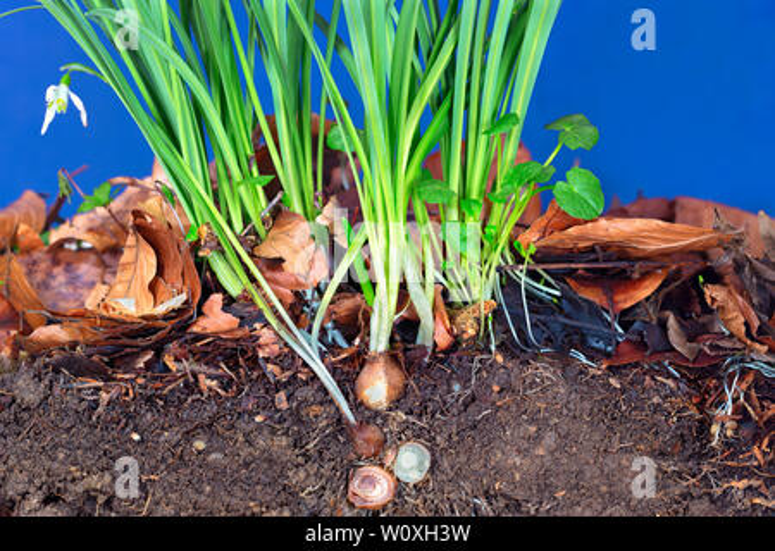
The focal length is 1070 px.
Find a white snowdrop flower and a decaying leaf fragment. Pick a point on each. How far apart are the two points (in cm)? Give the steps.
White snowdrop flower: at (62, 102), depth ≈ 43.0 cm
Decaying leaf fragment: at (634, 238), depth ≈ 45.8 cm
Difference across the image ≈ 24.3 cm
Depth difference = 45.8 − 43.0 = 2.8 cm
Distance = √(difference across the image² + depth difference²) = √(24.3² + 2.8²) = 24.5 cm
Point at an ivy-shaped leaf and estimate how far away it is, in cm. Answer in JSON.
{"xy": [522, 179], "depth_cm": 43.3}
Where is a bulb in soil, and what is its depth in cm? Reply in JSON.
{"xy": [379, 381], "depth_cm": 44.1}
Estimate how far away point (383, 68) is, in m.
0.430
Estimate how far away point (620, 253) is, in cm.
47.0
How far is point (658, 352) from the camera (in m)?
0.455
